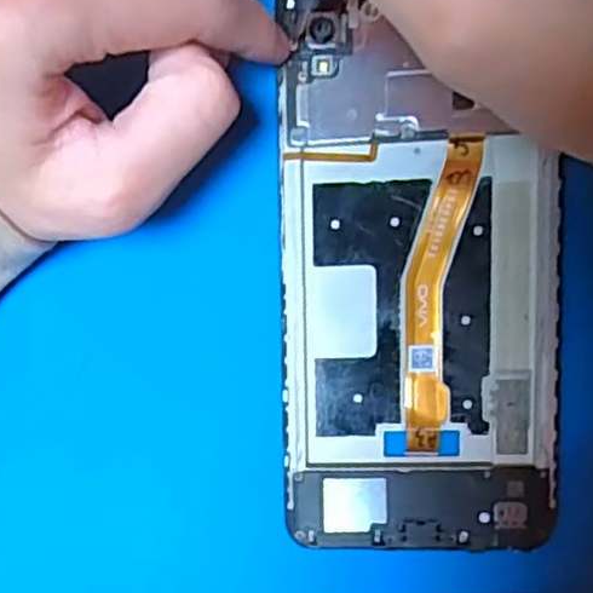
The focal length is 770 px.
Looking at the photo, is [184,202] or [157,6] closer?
[157,6]

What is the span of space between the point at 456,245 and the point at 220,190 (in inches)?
2.55

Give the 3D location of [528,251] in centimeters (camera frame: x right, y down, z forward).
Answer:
(5.9, -1.0, 20.9)

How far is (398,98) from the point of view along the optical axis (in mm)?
209

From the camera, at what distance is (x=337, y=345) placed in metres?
0.210

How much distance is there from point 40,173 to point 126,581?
0.120 m

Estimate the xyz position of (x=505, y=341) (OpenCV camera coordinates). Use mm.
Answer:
(55, 13, 208)

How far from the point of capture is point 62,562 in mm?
219

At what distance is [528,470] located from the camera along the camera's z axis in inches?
7.94

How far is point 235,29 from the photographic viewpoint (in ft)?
0.594

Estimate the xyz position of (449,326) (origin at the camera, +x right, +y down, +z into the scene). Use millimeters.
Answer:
(40, 9, 209)

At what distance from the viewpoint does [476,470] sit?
201 millimetres

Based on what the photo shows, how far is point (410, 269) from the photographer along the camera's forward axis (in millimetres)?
211

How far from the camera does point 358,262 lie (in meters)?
0.212

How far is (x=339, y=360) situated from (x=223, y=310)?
0.036 metres

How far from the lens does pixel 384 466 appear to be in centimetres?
20.4

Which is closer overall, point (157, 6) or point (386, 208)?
point (157, 6)

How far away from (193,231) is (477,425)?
3.69 inches

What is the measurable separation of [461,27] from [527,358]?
9.3cm

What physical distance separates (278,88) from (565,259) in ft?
0.285
